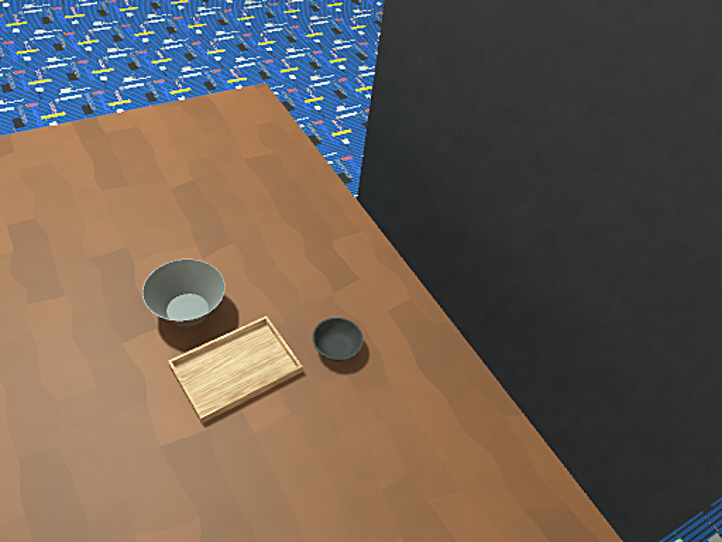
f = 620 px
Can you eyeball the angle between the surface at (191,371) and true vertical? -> 90 deg
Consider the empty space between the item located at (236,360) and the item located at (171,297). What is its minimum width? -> 3.7 centimetres
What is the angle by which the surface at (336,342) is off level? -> 2 deg
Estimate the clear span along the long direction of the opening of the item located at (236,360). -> 15.6 centimetres
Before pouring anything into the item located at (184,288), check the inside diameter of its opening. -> 12.0 centimetres
